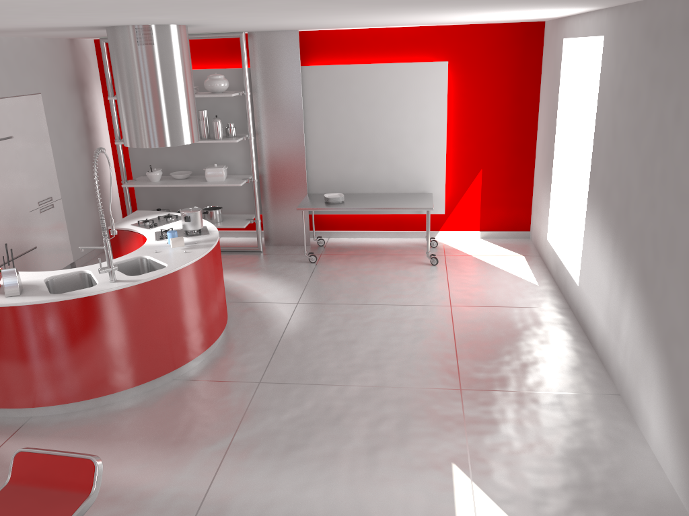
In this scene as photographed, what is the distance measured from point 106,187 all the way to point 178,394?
172 inches

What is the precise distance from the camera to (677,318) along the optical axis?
328 cm

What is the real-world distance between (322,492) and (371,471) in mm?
327

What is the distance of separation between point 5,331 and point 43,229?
2.91 m

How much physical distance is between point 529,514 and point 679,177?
6.56ft

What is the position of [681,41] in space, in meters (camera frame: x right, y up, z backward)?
(1.84, 1.18, -3.26)

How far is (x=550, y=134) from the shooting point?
6.53 meters

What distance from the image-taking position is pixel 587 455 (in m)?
3.60

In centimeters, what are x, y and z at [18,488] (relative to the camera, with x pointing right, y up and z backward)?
(-131, -93, -239)

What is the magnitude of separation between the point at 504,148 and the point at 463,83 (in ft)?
3.10

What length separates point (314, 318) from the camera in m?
5.59

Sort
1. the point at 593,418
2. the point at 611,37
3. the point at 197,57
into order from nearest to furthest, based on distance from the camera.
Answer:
the point at 593,418, the point at 611,37, the point at 197,57

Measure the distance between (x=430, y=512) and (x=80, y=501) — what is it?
178 cm

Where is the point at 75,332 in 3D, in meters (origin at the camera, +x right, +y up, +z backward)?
(-1.82, -0.51, -4.03)

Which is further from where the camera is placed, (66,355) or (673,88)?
(66,355)

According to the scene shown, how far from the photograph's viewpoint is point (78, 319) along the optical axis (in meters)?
4.01

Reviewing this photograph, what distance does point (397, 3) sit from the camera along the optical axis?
3336 mm

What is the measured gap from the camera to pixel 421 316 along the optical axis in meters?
5.54

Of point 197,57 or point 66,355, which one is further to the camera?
point 197,57

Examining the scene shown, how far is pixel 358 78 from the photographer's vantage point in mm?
6984

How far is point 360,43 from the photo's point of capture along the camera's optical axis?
713cm

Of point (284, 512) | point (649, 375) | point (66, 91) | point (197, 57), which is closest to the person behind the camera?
point (284, 512)
